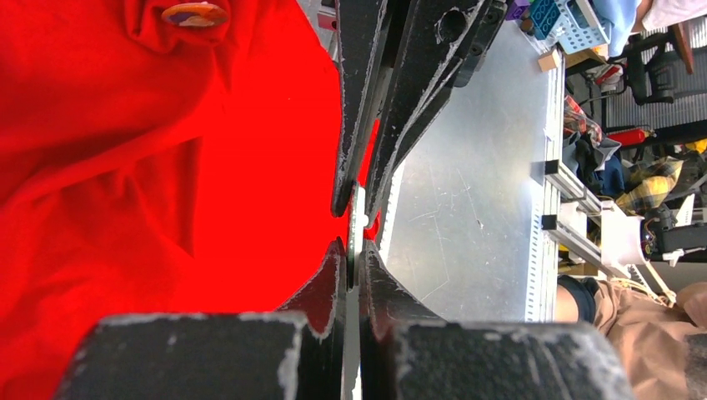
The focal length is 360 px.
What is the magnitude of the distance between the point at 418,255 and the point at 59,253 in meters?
0.34

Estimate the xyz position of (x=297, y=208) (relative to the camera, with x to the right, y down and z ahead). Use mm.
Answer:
(-56, 7, 328)

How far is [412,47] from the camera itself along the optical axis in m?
0.11

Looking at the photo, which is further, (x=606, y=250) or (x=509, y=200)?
(x=606, y=250)

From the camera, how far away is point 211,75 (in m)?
0.27

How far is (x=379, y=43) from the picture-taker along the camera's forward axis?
0.385 ft

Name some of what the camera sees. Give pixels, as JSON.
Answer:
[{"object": "small multicoloured round disc", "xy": [194, 14]}]

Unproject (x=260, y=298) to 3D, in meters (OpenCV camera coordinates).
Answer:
(-0.080, 0.079, 0.292)

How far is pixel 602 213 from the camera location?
2.704ft

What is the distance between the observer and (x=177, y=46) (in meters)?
0.26

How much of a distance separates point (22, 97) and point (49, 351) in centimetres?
15.1

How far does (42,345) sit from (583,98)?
424.4cm

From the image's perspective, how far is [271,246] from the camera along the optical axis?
306 mm

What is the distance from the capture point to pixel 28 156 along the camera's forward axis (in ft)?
0.69

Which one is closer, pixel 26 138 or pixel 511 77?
pixel 26 138

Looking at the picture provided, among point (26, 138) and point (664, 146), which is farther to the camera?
point (664, 146)

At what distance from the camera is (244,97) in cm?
30.3

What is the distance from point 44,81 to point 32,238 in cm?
9.6
